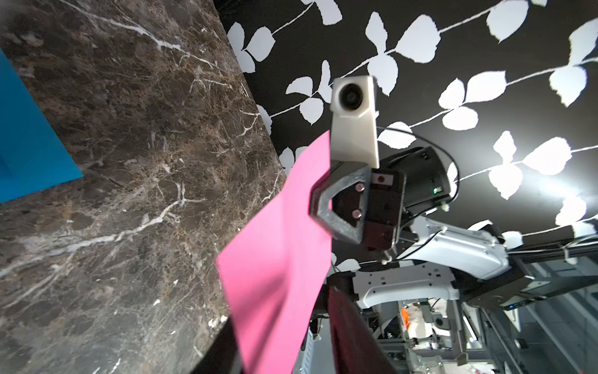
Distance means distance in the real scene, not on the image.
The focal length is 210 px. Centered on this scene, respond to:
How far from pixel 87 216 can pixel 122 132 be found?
0.335 ft

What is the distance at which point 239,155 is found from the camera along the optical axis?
1.552ft

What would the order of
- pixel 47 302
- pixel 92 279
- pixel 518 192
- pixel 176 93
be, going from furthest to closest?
pixel 518 192
pixel 176 93
pixel 92 279
pixel 47 302

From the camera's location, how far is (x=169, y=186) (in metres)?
0.291

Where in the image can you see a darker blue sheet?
(29, 136)

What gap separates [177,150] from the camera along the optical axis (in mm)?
322

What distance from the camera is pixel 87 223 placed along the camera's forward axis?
0.202 meters

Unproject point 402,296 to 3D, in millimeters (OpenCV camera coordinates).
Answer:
(215, 213, 415)

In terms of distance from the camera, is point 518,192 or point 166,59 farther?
point 518,192

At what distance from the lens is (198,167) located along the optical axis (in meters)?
0.351

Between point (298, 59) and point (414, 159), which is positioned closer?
point (414, 159)

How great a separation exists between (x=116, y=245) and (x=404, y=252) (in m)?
0.355

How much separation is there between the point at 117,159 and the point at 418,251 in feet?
1.335

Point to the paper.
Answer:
(278, 259)

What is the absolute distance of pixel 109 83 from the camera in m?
0.256

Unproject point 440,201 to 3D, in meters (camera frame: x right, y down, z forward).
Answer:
(0.168, 0.021, 0.239)

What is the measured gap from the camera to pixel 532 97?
21.23 inches

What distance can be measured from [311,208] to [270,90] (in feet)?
2.122

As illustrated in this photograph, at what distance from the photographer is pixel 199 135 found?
14.81 inches
